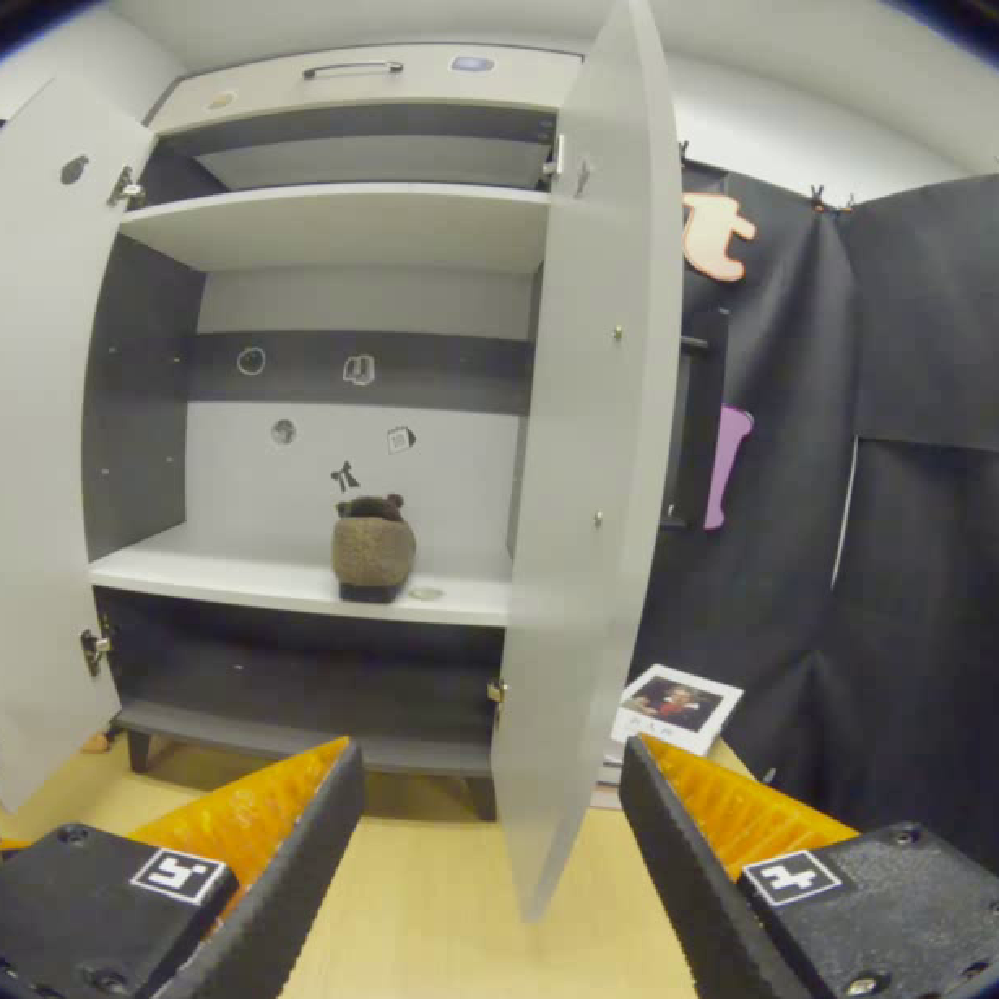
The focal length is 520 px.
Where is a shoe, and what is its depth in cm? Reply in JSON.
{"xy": [374, 548], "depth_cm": 46.9}
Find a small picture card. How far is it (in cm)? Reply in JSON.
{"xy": [678, 707], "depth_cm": 72.7}
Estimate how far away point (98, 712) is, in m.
0.439
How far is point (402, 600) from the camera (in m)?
0.499
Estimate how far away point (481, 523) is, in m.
0.750
